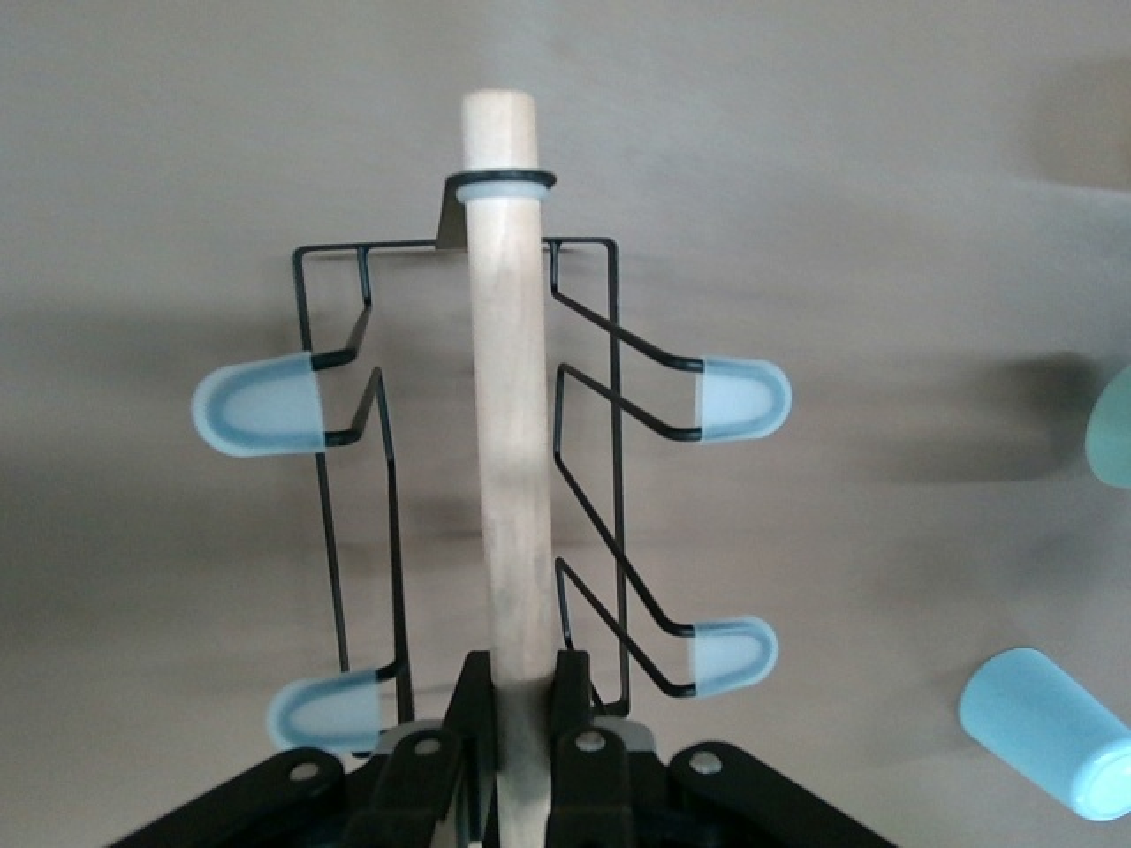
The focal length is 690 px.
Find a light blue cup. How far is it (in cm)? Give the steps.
Position in the image: (1022, 707)
Edge pixels: (1027, 776), (1090, 692)
Span in pixels = √((1090 - 1027)² + (776 - 692)²) = 105 px
Physical span ≈ 6.4 cm
Depth = focal length × physical span / span in pixels = 690 × 6.4 / 105 = 42.1 cm
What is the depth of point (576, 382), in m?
0.345
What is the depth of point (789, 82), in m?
0.328
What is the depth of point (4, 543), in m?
0.310
